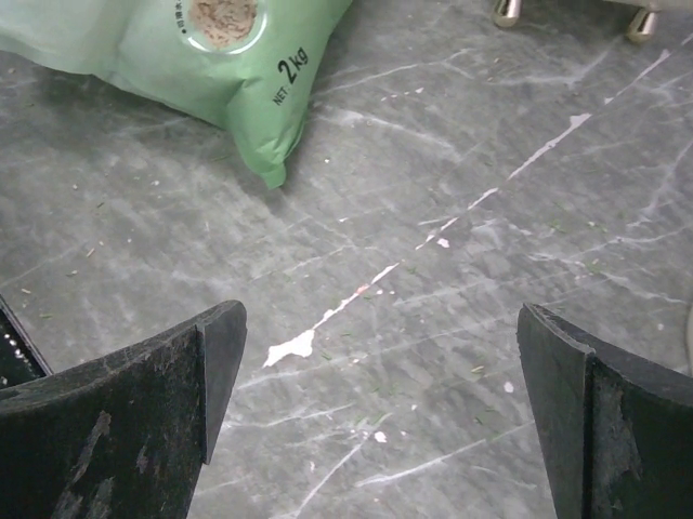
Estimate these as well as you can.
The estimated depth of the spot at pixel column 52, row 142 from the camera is 35.1 centimetres.
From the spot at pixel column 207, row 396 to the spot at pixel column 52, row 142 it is 30.4 centimetres.
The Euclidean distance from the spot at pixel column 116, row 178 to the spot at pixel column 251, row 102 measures 12.0 centimetres.
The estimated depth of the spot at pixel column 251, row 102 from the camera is 29.7 centimetres.
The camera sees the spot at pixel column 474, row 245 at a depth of 34.1 centimetres.
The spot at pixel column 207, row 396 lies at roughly 12.7 centimetres from the camera.
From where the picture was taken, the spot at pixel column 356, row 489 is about 29.8 centimetres away.
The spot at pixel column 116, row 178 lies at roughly 34.5 centimetres from the camera.
